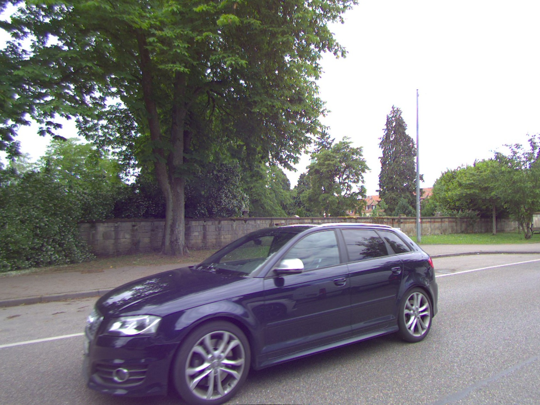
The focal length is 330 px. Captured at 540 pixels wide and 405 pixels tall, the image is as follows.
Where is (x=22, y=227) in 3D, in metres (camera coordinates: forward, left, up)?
(9.29, 6.95, -0.68)

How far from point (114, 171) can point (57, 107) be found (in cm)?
938

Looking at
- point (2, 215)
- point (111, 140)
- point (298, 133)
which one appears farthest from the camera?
point (111, 140)

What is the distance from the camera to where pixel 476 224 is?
29.0 meters

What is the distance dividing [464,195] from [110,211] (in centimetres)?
2508

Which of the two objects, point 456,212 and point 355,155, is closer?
point 456,212

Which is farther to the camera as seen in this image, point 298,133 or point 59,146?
point 59,146

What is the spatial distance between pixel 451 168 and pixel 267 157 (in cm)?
2508

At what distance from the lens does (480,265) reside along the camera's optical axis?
33.6ft

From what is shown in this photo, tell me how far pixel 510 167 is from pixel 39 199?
81.5 feet

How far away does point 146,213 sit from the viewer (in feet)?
47.1

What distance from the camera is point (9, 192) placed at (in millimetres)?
9271

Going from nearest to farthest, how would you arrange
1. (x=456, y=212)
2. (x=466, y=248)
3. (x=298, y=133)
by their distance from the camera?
(x=298, y=133) → (x=466, y=248) → (x=456, y=212)

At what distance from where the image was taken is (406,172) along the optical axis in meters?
58.3

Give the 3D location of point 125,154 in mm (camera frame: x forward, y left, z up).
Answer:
(16320, 7094, 2269)

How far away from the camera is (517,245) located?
1636cm

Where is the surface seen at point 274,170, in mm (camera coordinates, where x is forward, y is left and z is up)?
(39973, -589, 3685)

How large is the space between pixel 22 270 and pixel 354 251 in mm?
9005

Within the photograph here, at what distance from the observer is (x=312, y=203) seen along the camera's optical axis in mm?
57811

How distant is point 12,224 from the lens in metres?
8.90

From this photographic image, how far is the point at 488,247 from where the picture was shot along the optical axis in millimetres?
15407

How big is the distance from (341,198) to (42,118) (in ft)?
159

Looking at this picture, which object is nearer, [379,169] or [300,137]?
[300,137]
